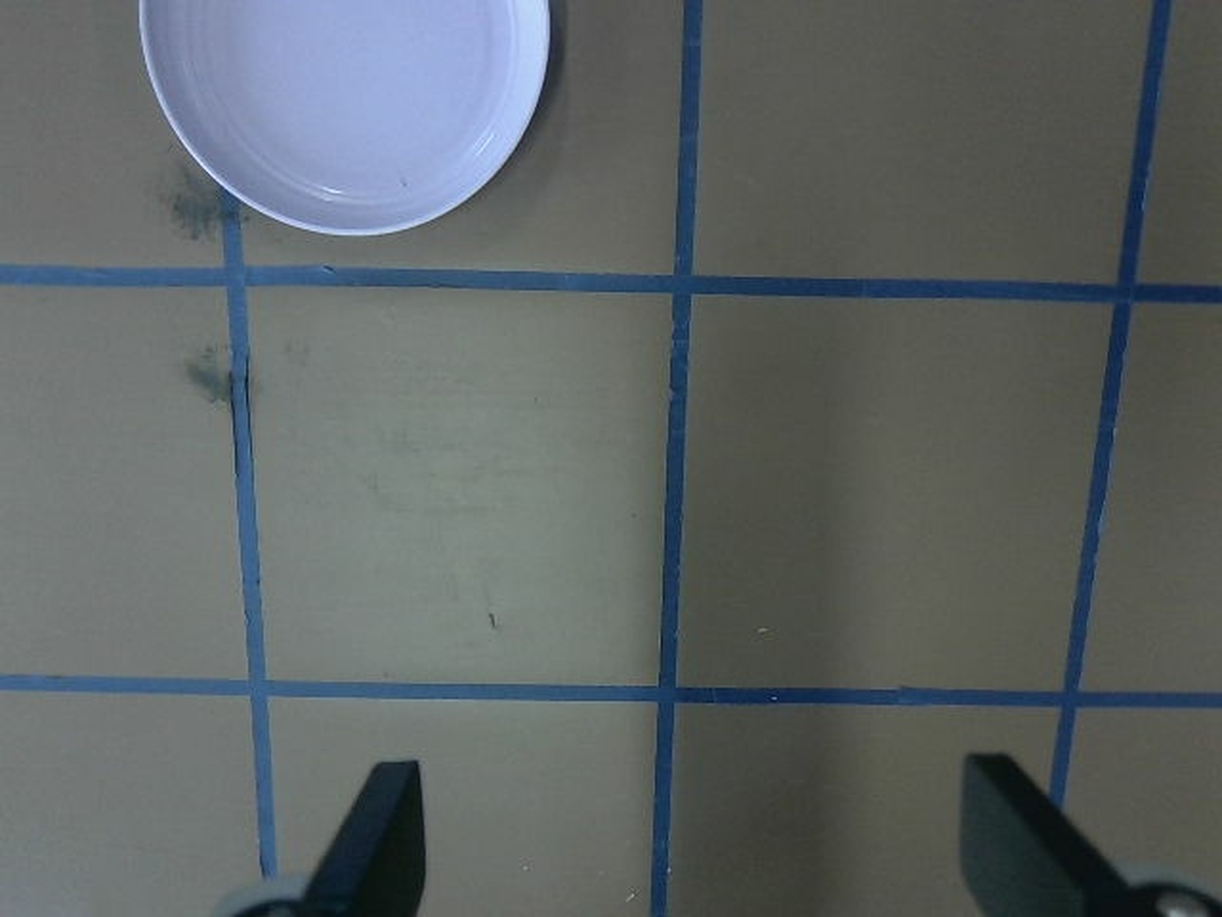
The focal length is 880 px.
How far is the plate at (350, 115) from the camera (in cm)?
43.4
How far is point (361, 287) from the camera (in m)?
0.479
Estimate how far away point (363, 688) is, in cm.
52.5
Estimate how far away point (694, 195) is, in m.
0.470
